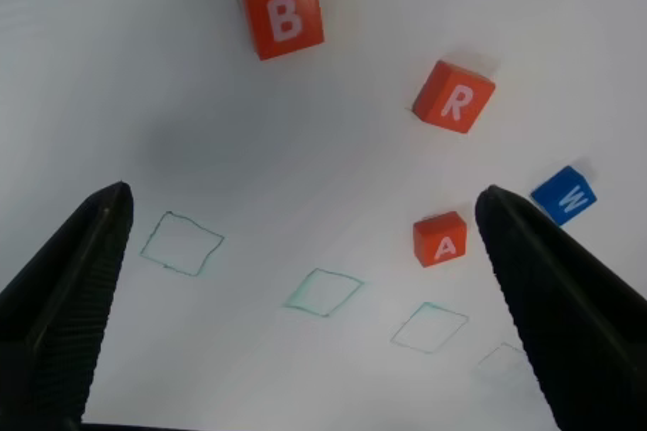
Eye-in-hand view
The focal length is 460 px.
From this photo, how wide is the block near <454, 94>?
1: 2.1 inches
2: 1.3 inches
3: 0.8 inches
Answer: 2
